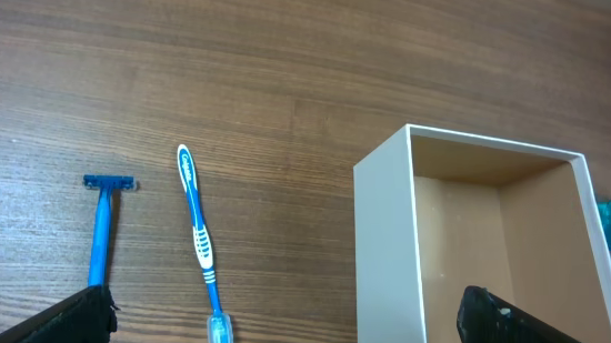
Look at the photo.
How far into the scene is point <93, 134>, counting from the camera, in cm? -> The camera is 31.6 cm from point <93, 134>.
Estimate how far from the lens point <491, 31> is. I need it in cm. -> Close to 52.6 cm.
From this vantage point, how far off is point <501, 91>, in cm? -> I'd estimate 49.1 cm.
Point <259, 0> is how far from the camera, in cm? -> Close to 42.2 cm.
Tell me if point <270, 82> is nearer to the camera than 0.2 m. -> No
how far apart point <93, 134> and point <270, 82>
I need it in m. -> About 0.182 m.
